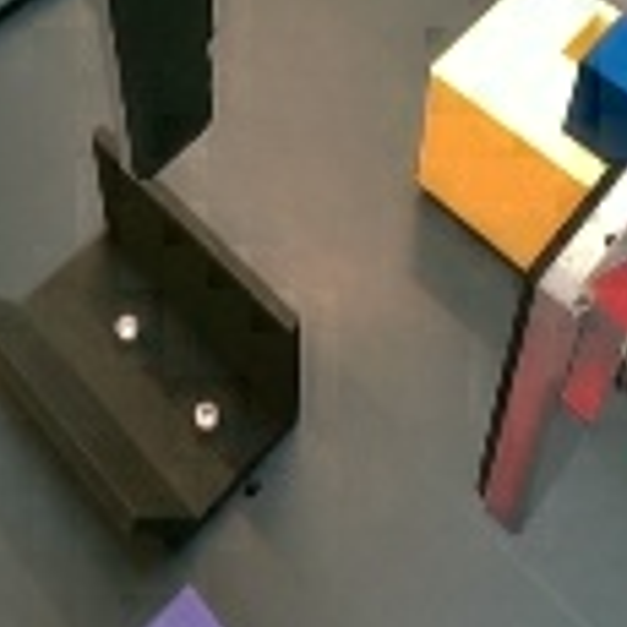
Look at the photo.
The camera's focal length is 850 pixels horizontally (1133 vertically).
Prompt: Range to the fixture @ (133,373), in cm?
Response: ~35.9 cm.

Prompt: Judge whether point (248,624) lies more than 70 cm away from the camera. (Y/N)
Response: N.

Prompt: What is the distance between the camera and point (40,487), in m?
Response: ~0.338 m.

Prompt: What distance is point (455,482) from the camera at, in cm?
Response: ~34.5 cm.

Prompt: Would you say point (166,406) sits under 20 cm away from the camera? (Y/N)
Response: N.

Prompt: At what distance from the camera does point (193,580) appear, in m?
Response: ~0.319 m.

